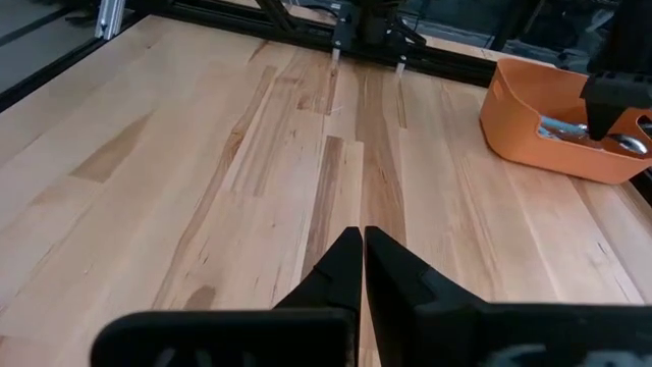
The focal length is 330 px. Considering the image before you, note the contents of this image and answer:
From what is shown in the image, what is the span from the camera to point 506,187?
14.89 inches

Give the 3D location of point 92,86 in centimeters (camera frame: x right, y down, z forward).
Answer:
(-27.1, -11.0, 36.9)

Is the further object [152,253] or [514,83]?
[514,83]

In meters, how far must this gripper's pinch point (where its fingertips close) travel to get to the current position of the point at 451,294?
0.048

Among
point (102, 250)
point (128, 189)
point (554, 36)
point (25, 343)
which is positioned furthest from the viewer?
point (554, 36)

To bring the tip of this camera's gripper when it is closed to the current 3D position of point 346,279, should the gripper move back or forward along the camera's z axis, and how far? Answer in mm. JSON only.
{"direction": "back", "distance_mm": 41}

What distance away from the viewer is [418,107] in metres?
0.467

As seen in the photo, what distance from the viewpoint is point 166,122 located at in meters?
0.350

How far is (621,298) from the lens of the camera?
0.296 metres

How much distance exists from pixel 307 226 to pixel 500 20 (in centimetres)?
348.8

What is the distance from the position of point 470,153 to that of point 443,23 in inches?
133.68

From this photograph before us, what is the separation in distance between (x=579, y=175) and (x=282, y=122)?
372 millimetres

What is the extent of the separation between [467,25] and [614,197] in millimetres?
3351

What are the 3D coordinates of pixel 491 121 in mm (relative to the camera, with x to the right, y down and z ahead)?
(205, -80, 424)

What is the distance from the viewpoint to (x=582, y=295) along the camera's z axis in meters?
0.290

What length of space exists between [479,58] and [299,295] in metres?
0.639

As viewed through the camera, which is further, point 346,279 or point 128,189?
point 128,189

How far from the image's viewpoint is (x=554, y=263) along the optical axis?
310 mm

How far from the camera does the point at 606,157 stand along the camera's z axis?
381 millimetres

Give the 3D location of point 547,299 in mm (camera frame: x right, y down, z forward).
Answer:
(184, 99, 280)

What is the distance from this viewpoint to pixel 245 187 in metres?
0.308

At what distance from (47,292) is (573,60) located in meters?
4.094

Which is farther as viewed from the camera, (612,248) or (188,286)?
(612,248)

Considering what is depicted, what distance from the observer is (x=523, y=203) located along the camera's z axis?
0.363 m

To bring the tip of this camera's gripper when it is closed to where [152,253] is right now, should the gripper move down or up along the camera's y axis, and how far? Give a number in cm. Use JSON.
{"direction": "down", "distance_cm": 3.3}

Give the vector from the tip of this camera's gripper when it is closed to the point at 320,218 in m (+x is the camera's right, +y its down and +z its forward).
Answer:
(-0.021, 0.013, 0.188)

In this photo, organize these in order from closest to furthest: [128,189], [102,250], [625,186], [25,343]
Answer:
1. [25,343]
2. [102,250]
3. [128,189]
4. [625,186]
